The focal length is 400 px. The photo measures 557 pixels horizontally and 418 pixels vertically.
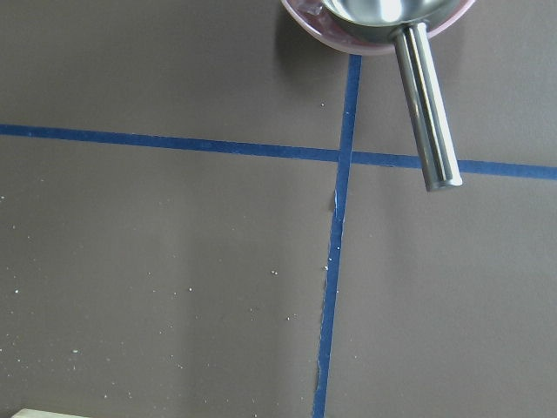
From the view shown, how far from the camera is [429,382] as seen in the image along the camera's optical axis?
337mm

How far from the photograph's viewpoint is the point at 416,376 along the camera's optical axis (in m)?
0.338

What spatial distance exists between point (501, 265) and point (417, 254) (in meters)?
0.066

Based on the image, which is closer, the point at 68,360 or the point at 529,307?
the point at 529,307

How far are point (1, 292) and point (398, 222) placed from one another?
376 millimetres

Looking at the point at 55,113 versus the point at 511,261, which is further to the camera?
the point at 55,113

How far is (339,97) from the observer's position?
13.10 inches

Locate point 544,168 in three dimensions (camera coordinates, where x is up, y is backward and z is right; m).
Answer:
(0.031, -0.316, 0.208)

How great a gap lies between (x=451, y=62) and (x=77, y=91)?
322mm

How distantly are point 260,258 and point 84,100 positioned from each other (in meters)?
0.212

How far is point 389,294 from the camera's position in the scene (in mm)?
337

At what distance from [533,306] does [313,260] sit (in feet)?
0.590

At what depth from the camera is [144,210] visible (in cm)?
36.1

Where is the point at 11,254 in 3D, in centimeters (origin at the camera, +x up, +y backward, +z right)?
(-4.5, -38.2, -25.5)

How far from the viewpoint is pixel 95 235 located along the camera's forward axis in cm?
36.9

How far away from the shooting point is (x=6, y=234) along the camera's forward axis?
38.1cm

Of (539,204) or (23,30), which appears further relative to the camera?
(23,30)

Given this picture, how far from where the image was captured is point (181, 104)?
35.1cm

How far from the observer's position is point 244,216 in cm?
34.9

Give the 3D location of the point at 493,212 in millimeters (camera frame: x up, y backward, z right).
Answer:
(-3, -323, 172)

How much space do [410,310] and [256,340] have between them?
135mm
